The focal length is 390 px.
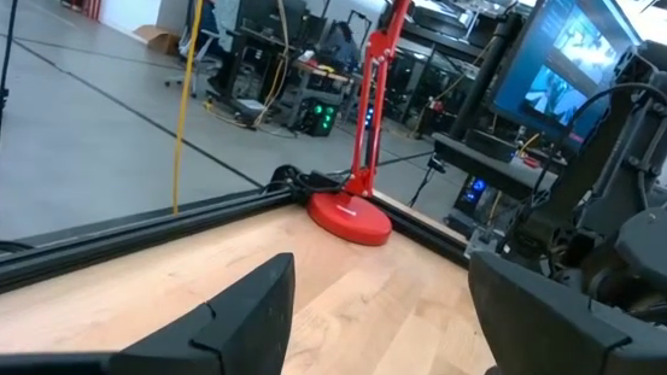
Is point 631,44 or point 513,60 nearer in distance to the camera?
point 513,60

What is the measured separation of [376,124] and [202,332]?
591 mm

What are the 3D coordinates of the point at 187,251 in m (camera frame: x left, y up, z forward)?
(0.158, -0.069, 0.426)

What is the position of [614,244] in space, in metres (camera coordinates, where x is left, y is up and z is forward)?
(-0.219, -0.044, 0.295)

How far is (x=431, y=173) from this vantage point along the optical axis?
135.2 cm

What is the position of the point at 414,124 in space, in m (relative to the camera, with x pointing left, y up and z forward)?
(-1.176, 0.909, 5.671)

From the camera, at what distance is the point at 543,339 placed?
71mm

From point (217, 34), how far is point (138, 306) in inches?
189.80

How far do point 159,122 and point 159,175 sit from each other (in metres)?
1.088

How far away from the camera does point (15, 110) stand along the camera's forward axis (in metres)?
2.605

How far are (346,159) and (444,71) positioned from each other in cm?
193.6

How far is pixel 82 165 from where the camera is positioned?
7.453 feet

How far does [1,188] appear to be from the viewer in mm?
1821

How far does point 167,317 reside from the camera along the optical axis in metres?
0.329

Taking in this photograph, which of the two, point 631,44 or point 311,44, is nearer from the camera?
point 631,44

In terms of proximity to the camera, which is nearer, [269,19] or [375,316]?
[375,316]

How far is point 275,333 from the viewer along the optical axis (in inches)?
3.37

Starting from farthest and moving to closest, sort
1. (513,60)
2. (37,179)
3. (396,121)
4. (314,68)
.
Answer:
(396,121), (314,68), (37,179), (513,60)

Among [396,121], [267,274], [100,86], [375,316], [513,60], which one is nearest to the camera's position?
[267,274]

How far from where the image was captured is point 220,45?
472.5cm

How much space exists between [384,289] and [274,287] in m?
0.438

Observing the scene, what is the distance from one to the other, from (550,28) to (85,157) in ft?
8.142

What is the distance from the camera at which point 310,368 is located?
33.3 centimetres
